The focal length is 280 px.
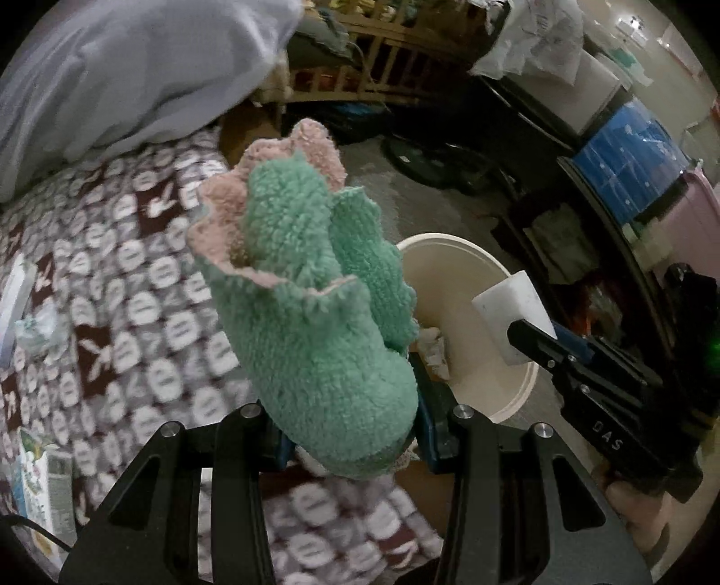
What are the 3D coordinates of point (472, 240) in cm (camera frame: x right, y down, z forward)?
(42.2, -19.5, 93.5)

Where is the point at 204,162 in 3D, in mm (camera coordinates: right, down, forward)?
(-142, -123, 210)

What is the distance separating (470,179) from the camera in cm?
103.3

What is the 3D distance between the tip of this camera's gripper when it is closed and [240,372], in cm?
7.4

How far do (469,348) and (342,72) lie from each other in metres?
0.913

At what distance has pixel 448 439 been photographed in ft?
0.224

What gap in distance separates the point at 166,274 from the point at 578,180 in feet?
3.222

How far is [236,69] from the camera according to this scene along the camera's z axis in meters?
0.185

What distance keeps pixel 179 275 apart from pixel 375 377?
18.2 cm

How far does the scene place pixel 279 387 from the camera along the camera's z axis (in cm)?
5.6

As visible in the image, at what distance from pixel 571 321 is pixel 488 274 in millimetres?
678

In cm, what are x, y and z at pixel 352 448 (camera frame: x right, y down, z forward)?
(-0.1, 3.8, 6.0)

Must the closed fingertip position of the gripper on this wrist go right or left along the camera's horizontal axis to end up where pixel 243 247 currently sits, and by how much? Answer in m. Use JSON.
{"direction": "left", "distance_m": 0.024}

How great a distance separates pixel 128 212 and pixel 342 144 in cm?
96.5

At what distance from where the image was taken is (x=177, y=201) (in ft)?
0.620

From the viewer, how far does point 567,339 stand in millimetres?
148

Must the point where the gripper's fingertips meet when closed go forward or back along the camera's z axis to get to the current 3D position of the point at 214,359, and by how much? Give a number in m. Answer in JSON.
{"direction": "forward", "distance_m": 0.024}

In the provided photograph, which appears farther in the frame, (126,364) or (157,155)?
(157,155)

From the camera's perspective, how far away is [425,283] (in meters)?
0.456

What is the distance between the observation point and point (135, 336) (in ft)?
0.471

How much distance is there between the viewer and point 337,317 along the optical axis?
2.18 inches

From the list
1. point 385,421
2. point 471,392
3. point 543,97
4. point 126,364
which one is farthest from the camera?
point 543,97

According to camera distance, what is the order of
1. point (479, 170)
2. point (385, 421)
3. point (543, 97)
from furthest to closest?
point (479, 170)
point (543, 97)
point (385, 421)

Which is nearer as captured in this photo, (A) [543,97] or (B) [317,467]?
(B) [317,467]

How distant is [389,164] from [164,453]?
44.21 inches

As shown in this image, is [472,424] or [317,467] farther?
[317,467]

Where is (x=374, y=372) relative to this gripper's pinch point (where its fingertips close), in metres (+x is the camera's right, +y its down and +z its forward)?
(0.005, -0.017, -0.068)
